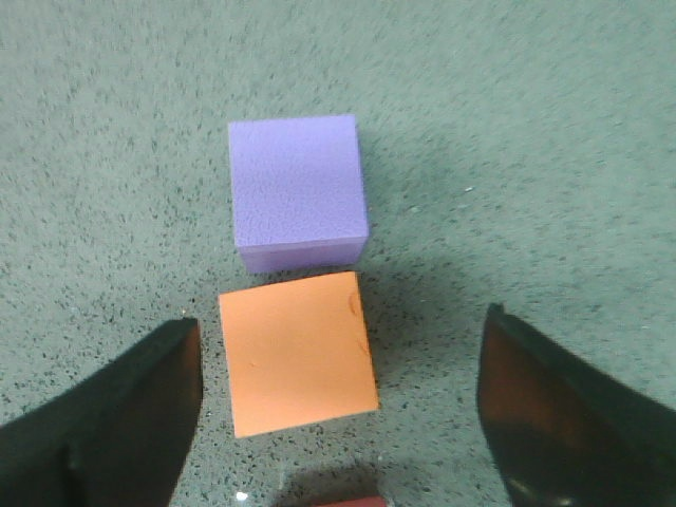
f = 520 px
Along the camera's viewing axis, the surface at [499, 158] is 12 inches out.
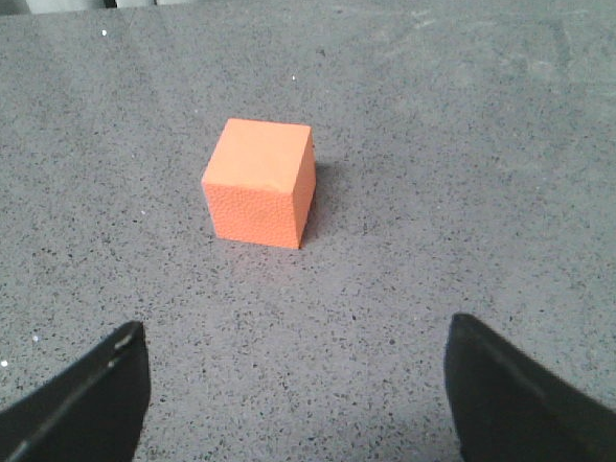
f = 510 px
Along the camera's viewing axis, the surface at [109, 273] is 14 inches out.
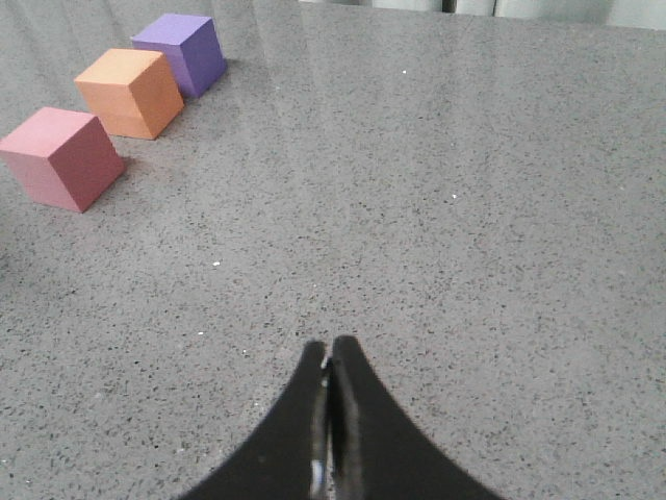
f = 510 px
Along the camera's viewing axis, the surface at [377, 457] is 3 inches out.
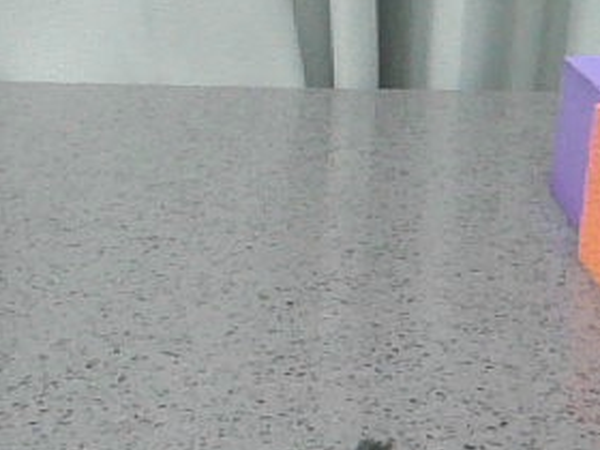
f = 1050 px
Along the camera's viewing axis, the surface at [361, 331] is 13 inches out.
